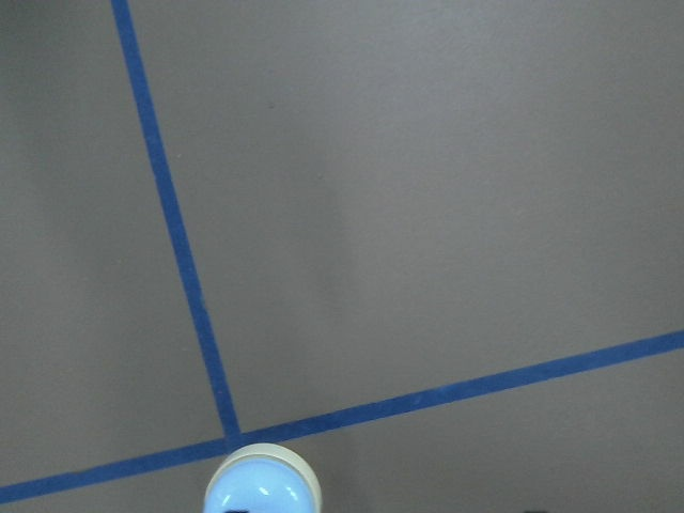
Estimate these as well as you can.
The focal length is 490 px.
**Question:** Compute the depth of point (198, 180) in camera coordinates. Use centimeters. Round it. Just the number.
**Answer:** 28

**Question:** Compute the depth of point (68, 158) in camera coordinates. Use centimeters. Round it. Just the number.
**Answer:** 28

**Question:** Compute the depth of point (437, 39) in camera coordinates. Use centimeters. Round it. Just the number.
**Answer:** 27

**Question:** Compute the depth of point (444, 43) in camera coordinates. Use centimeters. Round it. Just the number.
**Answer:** 27

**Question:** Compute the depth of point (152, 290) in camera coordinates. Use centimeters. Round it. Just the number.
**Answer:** 28

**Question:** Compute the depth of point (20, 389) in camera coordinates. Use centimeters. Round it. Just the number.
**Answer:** 28

